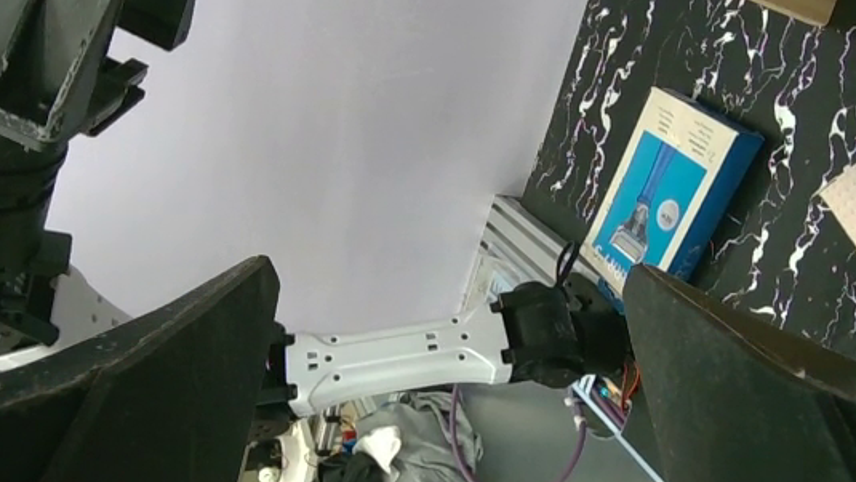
Query: Pulling the blue-and-white box at column 688, row 157 to centre it in the picture: is the leading edge its left or right side?
Options: right | left
Result: left
Query: If the camera turned away from the razor at column 631, row 236 by mistake, from which edge of the view would the razor at column 631, row 236 leave, left or right?
Options: left | right
Result: right
